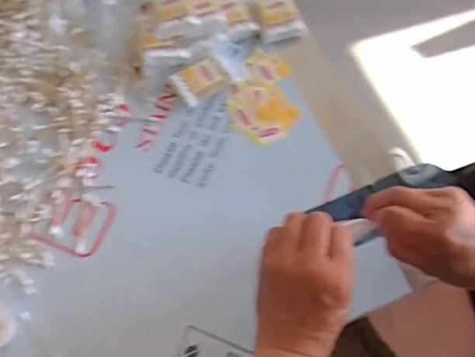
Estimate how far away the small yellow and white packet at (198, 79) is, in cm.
58.8
